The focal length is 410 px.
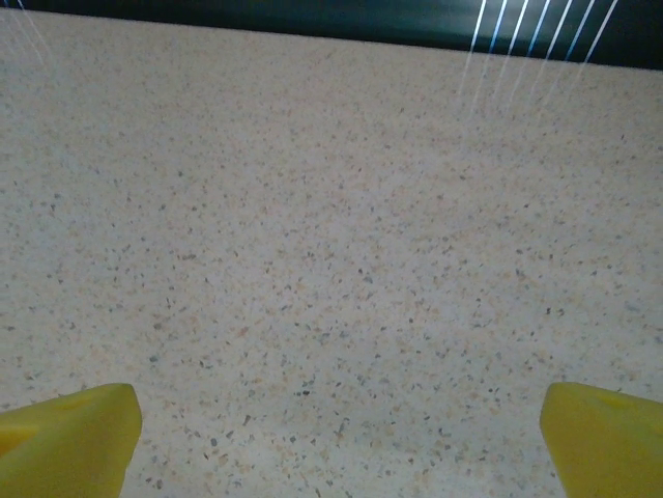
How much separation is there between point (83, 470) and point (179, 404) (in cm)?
10.8

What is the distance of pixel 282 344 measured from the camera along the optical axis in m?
0.197

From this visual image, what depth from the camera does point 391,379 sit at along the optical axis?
0.613 ft

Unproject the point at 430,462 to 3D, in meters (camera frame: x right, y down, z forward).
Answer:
(0.040, 0.085, 0.165)

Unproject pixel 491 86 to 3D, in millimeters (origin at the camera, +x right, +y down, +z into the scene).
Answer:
(136, -143, 346)

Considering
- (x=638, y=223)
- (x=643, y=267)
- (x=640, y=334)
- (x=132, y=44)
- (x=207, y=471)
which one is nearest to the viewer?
(x=207, y=471)

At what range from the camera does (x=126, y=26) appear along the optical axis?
0.415 m

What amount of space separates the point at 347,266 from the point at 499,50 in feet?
1.030

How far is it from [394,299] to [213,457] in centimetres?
11.1

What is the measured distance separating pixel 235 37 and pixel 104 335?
0.324 meters

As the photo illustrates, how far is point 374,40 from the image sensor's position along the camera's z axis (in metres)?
0.419

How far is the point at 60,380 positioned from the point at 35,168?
169mm

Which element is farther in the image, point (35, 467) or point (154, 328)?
point (154, 328)

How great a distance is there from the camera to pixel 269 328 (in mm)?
202

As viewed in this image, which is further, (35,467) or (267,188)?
(267,188)

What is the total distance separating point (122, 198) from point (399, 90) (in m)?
0.231

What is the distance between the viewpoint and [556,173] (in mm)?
277

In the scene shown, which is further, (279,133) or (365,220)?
(279,133)

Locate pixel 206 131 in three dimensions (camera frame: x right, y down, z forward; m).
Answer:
(-0.095, -0.092, 0.304)

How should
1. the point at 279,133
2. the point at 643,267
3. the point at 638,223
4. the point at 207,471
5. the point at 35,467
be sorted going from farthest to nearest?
the point at 279,133
the point at 638,223
the point at 643,267
the point at 207,471
the point at 35,467

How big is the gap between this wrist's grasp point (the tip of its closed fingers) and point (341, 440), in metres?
0.089

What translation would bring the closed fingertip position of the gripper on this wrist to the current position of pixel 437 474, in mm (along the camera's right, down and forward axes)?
(41, 54, 69)

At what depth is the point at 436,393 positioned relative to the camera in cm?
18.2

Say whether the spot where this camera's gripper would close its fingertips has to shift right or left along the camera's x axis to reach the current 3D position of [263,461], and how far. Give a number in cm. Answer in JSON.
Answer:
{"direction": "left", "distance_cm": 3.0}

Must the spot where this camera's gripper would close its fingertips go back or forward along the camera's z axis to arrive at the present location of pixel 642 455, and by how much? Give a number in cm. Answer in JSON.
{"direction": "back", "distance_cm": 2.8}

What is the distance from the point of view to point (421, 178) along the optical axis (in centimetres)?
27.2

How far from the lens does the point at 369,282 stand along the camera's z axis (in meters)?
0.220
